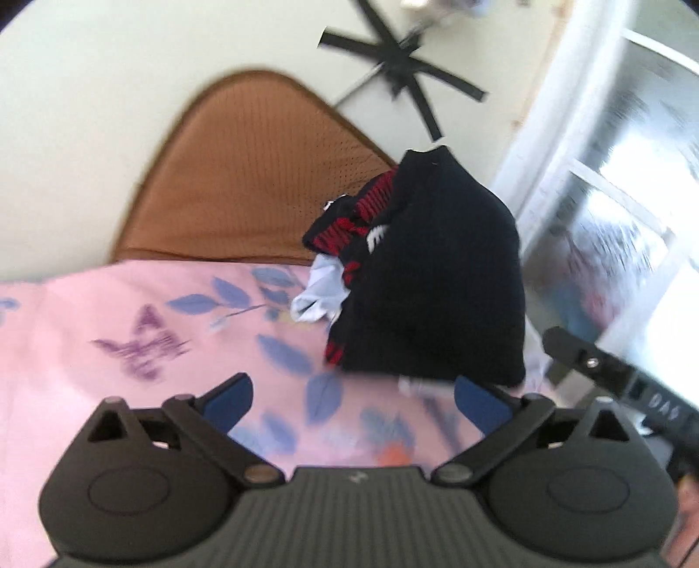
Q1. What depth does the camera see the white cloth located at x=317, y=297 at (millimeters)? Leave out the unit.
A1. 265

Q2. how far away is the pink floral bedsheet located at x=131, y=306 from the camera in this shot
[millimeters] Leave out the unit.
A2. 210

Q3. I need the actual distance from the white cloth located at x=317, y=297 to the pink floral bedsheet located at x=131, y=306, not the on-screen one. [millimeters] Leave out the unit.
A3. 155

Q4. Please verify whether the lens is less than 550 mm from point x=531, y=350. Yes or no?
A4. Yes

